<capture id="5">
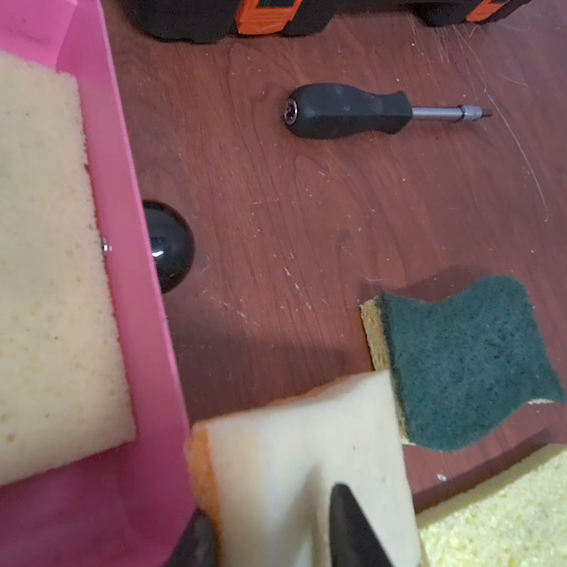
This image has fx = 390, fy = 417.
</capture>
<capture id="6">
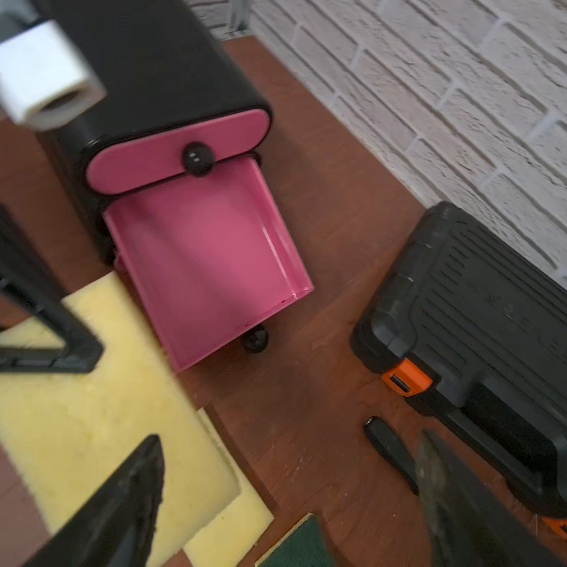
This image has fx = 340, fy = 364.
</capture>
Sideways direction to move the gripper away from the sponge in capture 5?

left

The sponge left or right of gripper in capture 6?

left

